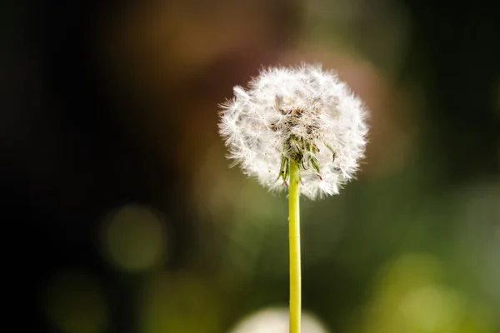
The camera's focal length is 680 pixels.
(1) Before I do anything, I need to know how wide the dandelion seed located at (296, 130) is.
Solution: 4.3 centimeters.
(2) Say the depth of the dandelion seed located at (296, 130).
Solution: 18.8 centimeters.
